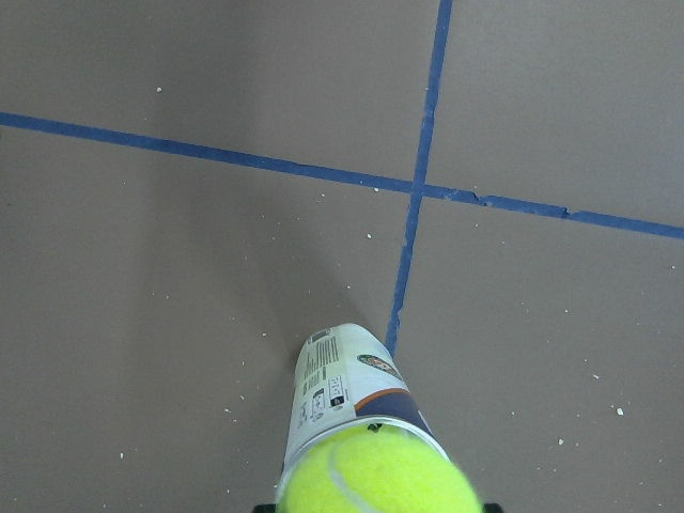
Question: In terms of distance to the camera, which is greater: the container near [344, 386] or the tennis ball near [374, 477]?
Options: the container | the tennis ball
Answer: the container

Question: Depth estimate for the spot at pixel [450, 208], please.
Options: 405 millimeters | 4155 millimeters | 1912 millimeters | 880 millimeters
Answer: 405 millimeters

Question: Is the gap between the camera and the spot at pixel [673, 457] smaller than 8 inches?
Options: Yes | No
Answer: No

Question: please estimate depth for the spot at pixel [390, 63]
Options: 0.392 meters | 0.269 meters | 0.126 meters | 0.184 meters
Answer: 0.392 meters

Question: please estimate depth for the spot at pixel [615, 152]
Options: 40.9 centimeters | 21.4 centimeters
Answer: 40.9 centimeters

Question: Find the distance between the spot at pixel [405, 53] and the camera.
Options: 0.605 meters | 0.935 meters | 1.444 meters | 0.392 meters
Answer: 0.392 meters

